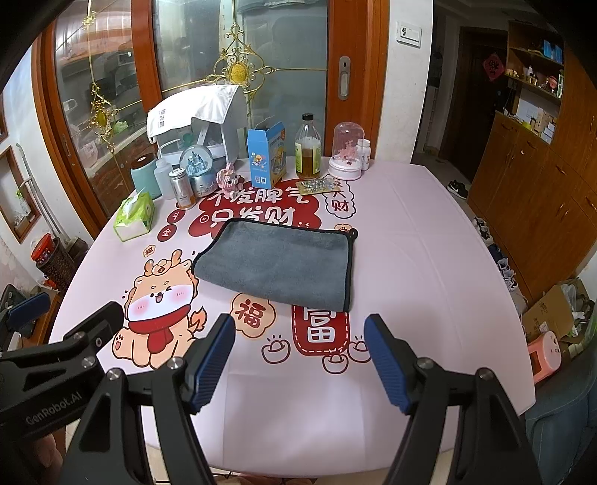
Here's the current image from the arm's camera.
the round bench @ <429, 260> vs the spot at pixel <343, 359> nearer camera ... the spot at pixel <343, 359>
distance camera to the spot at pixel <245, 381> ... 30 cm
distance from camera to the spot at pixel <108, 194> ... 102 cm
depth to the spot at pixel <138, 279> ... 42 cm
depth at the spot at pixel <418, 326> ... 35 cm
